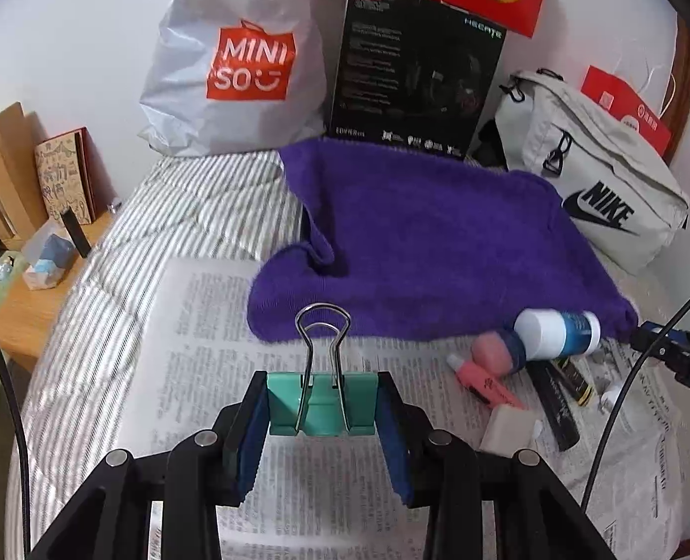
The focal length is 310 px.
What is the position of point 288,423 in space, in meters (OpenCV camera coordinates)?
(-0.021, 0.053, 0.104)

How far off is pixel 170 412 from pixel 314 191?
0.659ft

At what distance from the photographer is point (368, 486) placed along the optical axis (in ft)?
0.448

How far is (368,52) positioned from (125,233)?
34.7cm

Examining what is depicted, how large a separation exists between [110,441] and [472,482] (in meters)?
0.187

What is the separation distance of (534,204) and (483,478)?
1.283 feet

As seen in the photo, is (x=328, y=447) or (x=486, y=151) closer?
(x=328, y=447)

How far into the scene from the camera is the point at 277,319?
18.2 centimetres

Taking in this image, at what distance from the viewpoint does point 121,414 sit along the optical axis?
0.442ft

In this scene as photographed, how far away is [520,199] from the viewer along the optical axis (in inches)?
13.69

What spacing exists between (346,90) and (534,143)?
26.8 cm

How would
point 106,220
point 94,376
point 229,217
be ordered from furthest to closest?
point 106,220
point 229,217
point 94,376

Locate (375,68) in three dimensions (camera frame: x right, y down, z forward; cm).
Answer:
(4.4, -27.2, 32.4)

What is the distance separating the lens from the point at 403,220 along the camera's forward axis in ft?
0.941

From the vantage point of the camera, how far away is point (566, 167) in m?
0.324

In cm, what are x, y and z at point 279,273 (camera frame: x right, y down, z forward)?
(-3.9, -0.4, 18.1)

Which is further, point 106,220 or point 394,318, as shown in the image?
point 106,220

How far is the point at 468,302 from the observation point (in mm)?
189

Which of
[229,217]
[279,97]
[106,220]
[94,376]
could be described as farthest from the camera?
[106,220]

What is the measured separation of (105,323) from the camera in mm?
174

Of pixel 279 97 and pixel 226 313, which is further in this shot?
pixel 279 97

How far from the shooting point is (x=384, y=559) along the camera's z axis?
10.6cm

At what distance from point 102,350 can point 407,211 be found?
295 mm
